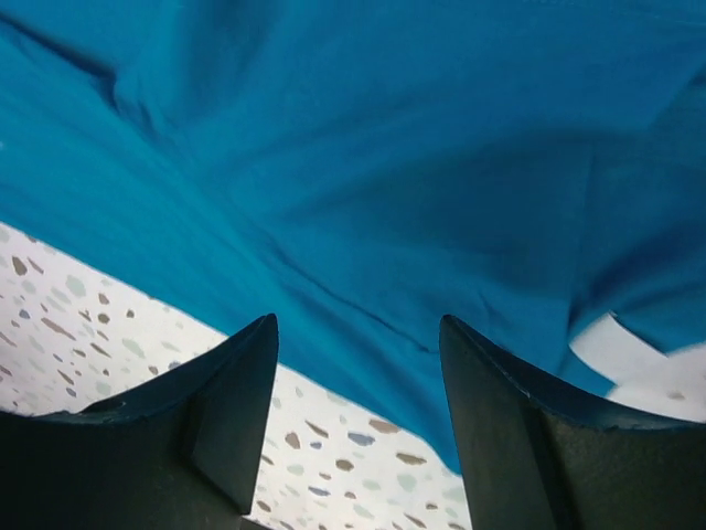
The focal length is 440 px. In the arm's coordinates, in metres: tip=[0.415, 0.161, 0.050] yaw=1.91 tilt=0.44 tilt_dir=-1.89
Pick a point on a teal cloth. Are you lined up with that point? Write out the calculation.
Teal cloth: at (386, 166)
Where the gripper would land: (388, 269)
Error right in the image ≈ -0.003 m
Error up in the image ≈ 0.043 m
Image right, in the arm's axes = (cos(yaw), sin(yaw)) = (cos(1.91), sin(1.91)) = (-0.333, 0.943)
Image up, in the arm's axes = (-sin(yaw), cos(yaw)) = (-0.943, -0.333)
Move = error right * image right + error up * image up = -0.003 * (-0.333, 0.943) + 0.043 * (-0.943, -0.333) = (-0.040, -0.017) m
Goal = tip + move = (0.415, 0.161) + (-0.040, -0.017) = (0.375, 0.144) m
Distance to move = sqrt((-0.040)^2 + (-0.017)^2) = 0.043 m
Lined up (within 0.02 m)? 0.043 >= 0.02, so no
